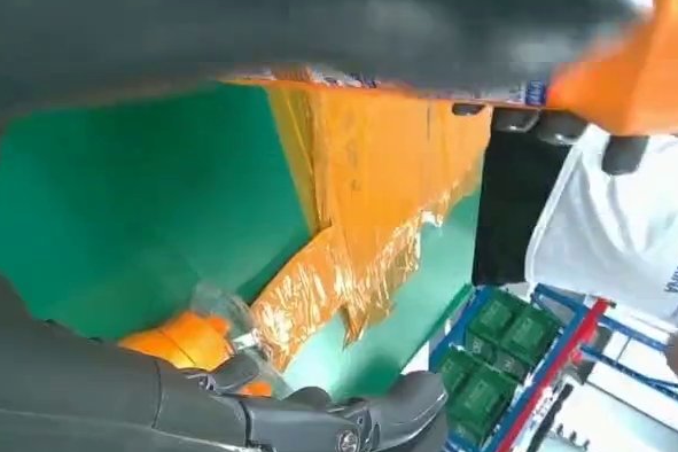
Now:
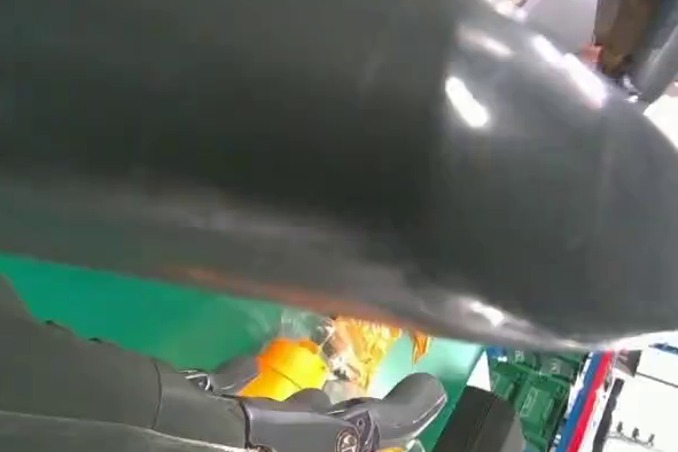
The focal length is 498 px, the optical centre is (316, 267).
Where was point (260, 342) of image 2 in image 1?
[170, 312]
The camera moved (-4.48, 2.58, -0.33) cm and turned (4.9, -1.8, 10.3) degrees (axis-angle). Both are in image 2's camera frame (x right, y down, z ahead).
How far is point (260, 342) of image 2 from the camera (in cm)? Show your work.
Same point in image 1: (170, 312)
Lens distortion: small
Without the rotation = (170, 312) rotated by (-4.9, 1.8, -10.3) degrees = (199, 379)
Disparity in x = 199 - 260 = -61 px
Pixels from centre = 199 - 316 = -117 px
Depth = (focal length · move right - pixels from centre · move ahead) / disparity = (498 · (-4.48) - (-117) · (-0.33)) / (-61) = (-2231.04 - 38.61) / (-61) = -2269.65 / (-61) = 37.2 cm
